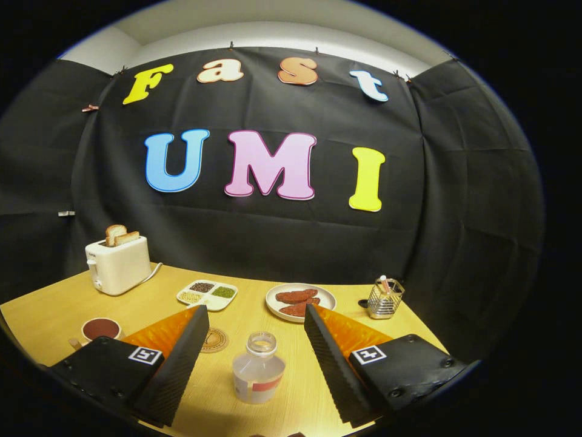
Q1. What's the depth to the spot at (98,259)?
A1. 32.0 cm.

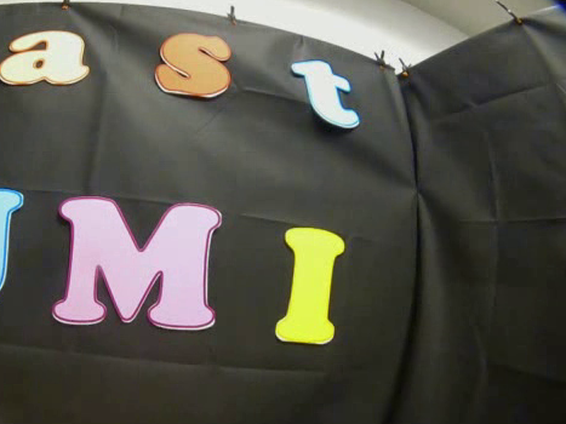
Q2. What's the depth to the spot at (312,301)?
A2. 91.0 cm.

